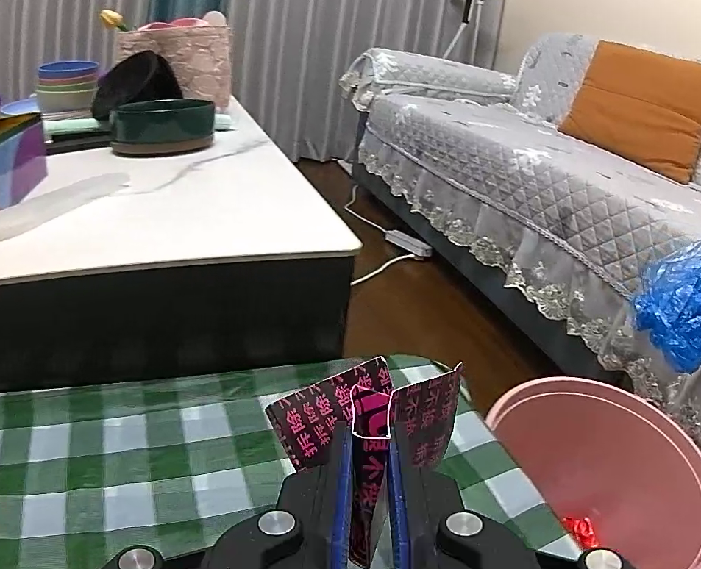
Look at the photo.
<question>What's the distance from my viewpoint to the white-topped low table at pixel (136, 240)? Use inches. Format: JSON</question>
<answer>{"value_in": 11.5}</answer>
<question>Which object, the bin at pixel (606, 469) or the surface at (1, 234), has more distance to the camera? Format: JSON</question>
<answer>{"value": "bin at pixel (606, 469)"}</answer>
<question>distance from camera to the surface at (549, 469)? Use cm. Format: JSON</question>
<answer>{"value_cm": 45.9}</answer>
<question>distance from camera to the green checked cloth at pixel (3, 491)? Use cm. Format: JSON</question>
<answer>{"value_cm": 20.1}</answer>
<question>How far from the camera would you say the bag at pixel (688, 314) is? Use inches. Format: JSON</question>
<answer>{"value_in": 7.1}</answer>
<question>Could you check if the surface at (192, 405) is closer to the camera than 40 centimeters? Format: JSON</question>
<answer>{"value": true}</answer>
